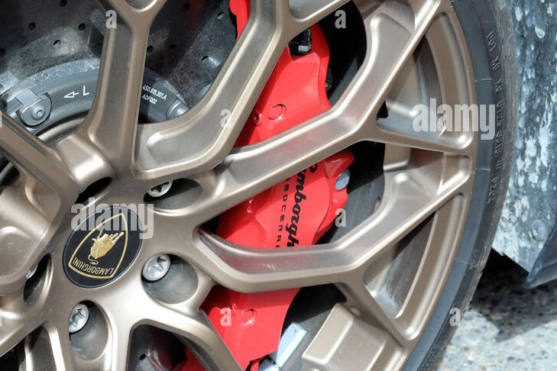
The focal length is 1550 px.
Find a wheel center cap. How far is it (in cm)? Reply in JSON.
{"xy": [102, 246], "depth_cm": 106.8}
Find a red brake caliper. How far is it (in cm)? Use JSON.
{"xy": [270, 209], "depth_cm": 119.6}
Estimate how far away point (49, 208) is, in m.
1.032
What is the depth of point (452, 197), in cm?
119.3
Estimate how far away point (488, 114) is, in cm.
116.6
